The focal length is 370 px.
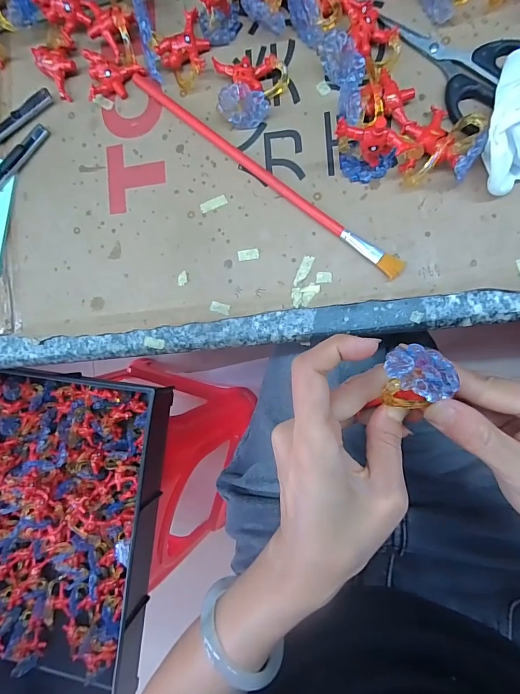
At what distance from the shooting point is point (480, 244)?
254mm

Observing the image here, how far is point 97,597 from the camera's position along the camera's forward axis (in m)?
0.543

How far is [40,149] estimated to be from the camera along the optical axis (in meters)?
0.310

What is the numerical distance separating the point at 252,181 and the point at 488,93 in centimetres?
17.1

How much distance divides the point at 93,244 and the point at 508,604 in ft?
1.443

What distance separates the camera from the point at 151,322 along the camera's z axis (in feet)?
0.969

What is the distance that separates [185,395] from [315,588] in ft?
2.387

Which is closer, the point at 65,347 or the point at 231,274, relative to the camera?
the point at 231,274

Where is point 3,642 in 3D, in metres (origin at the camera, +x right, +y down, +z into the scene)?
(-0.412, 0.474, 0.587)

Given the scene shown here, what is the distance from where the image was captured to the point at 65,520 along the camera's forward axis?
52.7cm

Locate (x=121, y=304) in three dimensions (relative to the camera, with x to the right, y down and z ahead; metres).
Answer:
(-0.113, -0.035, 0.299)

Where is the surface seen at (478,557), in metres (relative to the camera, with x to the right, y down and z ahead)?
(0.181, 0.175, 0.303)

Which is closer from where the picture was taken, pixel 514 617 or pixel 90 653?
pixel 514 617

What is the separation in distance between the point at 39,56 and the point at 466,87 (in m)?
0.334

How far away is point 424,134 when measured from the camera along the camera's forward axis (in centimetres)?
24.9

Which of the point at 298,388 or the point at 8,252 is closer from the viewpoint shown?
the point at 298,388

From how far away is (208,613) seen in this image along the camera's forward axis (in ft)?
0.828

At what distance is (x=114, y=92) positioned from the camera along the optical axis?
0.991 ft

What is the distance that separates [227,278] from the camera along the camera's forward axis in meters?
0.285

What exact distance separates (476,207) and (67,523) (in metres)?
0.618

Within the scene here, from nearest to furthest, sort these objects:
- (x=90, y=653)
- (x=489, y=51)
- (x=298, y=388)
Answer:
1. (x=298, y=388)
2. (x=489, y=51)
3. (x=90, y=653)

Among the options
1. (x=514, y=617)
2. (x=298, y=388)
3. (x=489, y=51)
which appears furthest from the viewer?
(x=514, y=617)

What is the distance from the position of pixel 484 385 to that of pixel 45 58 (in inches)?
16.03
